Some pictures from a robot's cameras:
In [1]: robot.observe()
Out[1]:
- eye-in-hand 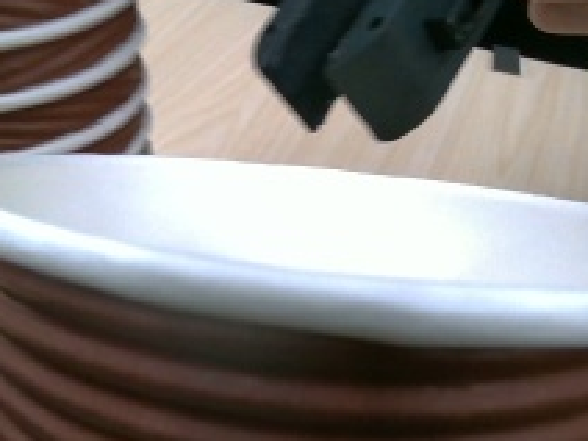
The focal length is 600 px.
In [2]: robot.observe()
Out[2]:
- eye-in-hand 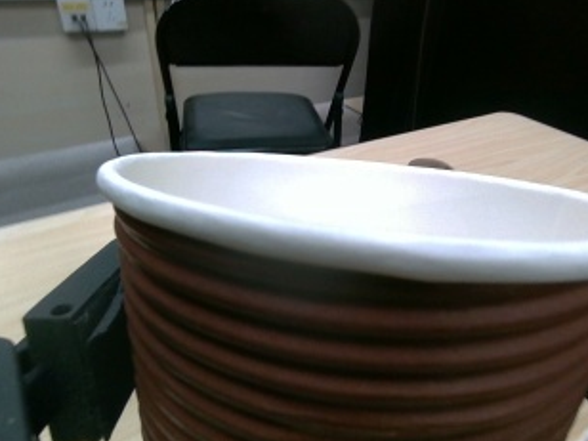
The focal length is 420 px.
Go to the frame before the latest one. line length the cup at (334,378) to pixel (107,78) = 132 millimetres
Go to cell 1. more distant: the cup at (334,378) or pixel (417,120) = pixel (417,120)
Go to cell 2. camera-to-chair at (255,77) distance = 1547 millimetres
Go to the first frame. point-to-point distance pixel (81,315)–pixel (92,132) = 122 millimetres
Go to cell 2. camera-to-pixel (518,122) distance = 582 millimetres
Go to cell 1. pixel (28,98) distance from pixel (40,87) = 4 millimetres
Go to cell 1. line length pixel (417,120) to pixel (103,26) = 78 millimetres
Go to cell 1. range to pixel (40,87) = 135 millimetres
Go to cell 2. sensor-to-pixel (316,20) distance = 868 millimetres
